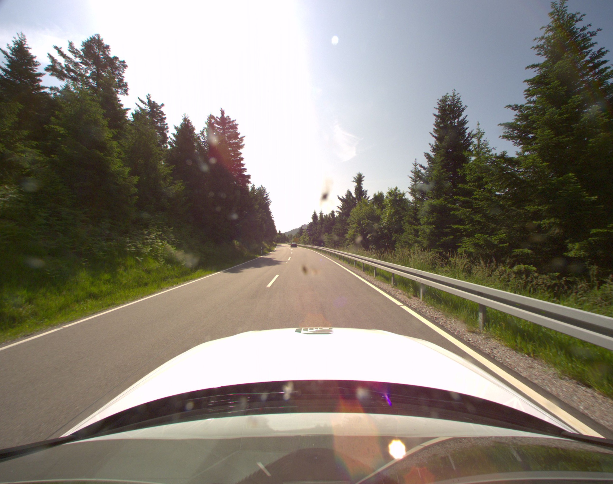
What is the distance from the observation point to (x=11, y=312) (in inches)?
220

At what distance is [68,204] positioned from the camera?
32.3 ft

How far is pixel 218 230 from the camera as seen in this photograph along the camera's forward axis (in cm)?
2425

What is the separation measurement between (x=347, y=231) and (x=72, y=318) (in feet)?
117

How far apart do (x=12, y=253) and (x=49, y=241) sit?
116 centimetres

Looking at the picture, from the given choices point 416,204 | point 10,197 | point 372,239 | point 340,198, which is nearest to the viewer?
point 10,197

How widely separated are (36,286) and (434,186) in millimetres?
19470

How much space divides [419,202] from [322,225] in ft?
197

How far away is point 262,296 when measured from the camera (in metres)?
6.60

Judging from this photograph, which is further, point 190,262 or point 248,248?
point 248,248

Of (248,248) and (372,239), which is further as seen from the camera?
(248,248)

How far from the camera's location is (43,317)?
18.1 ft

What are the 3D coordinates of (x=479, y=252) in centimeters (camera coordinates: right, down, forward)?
(802, 55, 1088)

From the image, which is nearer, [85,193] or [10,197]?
[10,197]

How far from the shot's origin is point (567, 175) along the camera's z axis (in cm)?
908

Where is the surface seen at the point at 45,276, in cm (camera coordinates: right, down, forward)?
(-822, 108, 710)

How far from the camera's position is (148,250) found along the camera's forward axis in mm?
12284

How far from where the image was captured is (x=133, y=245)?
11785 mm

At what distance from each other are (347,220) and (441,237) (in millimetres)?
24622

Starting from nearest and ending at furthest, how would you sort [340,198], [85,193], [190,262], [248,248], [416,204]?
[85,193]
[190,262]
[416,204]
[248,248]
[340,198]

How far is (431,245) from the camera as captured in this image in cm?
1540

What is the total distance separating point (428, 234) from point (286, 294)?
12.4 meters

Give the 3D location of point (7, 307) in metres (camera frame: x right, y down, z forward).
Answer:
(-7.41, 1.61, 5.61)
